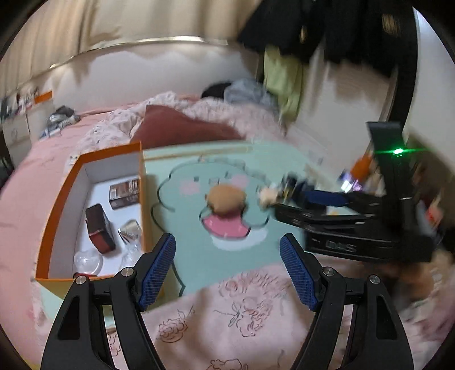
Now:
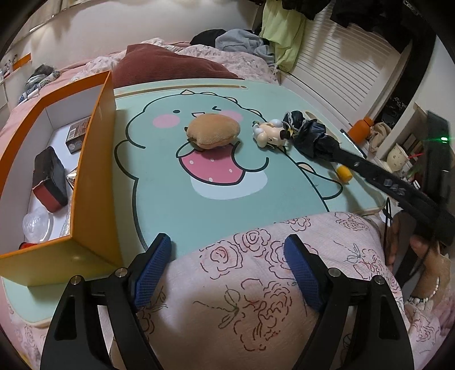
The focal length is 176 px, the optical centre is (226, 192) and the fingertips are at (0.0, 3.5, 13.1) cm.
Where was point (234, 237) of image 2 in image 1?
[241, 275]
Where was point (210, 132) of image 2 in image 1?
[224, 201]
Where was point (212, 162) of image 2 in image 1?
[226, 222]
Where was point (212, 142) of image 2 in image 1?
[226, 208]
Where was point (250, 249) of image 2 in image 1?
[252, 281]
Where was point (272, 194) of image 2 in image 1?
[270, 245]
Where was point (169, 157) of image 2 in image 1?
[194, 219]
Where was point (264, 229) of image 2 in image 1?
[263, 269]
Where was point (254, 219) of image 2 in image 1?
[256, 264]
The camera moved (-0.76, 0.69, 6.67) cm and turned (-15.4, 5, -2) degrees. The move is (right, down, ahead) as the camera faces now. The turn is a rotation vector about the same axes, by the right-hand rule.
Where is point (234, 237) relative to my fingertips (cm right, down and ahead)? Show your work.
Same point in image 1: (241, 275)
Lens distortion: too large to triangulate
Depth by eye ≈ 11.8 cm
Right of the camera = (x − centre x) × depth ÷ focal length = (234 − 226) × 11.8 ÷ 176 = 0.5 cm
Down from the camera = (y − centre y) × depth ÷ focal length = (237 − 192) × 11.8 ÷ 176 = 3.0 cm
From the fingertips = (right, down, depth) − fingertips = (0.5, 3.0, 11.8) − (0.0, 3.5, 13.1) = (0.5, -0.5, -1.3) cm
Would closing now pinch that exact spot? yes
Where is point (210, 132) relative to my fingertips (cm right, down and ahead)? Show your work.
Same point in image 1: (224, 201)
Lens distortion: too large to triangulate
Depth by eye ≈ 16.6 cm
Right of the camera = (x − centre x) × depth ÷ focal length = (210 − 226) × 16.6 ÷ 176 = -1.5 cm
Down from the camera = (y − centre y) × depth ÷ focal length = (132 − 192) × 16.6 ÷ 176 = -5.7 cm
From the fingertips = (right, down, depth) − fingertips = (-1.5, -5.7, 16.6) − (0.0, 3.5, 13.1) = (-1.5, -9.2, 3.5) cm
Would closing now pinch that exact spot? no
